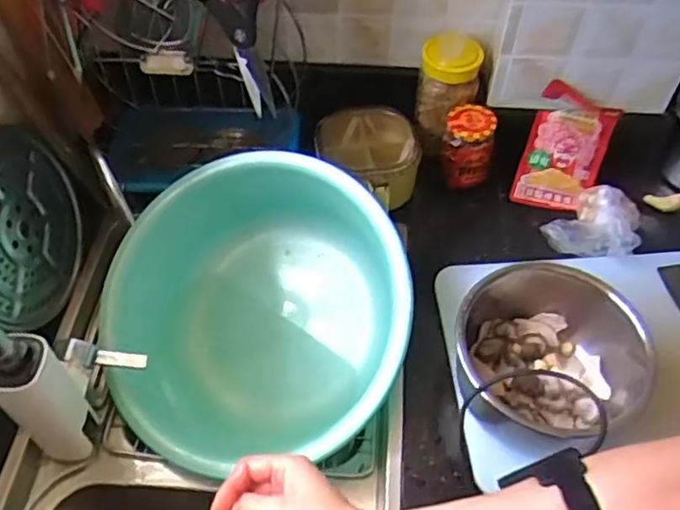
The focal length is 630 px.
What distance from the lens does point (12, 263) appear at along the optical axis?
0.71 meters

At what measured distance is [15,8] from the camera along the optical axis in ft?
2.28

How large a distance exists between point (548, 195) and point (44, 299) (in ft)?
2.25

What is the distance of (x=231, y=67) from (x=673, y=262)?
0.62 meters

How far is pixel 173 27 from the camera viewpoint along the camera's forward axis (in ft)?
2.30

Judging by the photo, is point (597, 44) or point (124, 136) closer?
point (597, 44)

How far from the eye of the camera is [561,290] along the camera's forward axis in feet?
2.38

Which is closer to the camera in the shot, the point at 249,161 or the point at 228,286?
the point at 249,161

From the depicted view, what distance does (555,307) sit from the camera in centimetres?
74.8

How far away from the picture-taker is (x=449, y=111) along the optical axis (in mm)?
892

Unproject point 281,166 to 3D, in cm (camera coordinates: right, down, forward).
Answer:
(-7.2, -10.9, 77.2)

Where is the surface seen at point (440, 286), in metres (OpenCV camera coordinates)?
(0.129, 0.041, 0.812)

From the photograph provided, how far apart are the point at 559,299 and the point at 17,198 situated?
2.093 feet

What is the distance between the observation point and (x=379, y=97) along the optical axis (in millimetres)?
953

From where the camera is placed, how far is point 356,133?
92.0 cm

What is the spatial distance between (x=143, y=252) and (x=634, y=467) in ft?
2.03

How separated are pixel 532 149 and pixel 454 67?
6.55 inches

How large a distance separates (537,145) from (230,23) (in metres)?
0.46

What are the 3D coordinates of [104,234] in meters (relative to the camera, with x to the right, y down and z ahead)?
(-0.334, -0.029, 0.896)

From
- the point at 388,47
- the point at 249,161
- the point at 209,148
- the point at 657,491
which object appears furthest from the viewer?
the point at 388,47

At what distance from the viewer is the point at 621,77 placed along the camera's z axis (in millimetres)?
829

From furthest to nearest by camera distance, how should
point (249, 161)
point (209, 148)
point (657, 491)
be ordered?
point (209, 148)
point (249, 161)
point (657, 491)

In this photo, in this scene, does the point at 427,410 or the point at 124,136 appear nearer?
the point at 427,410
